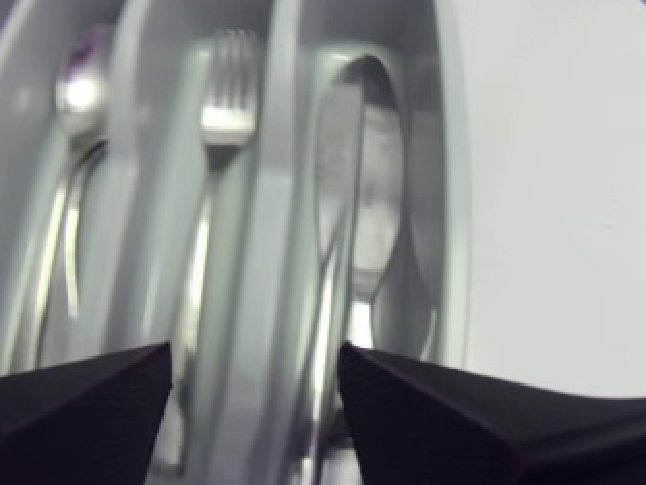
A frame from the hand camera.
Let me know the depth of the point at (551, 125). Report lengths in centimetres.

22.3

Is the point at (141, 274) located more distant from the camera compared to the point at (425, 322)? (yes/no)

Yes

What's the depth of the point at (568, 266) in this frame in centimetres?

20.1

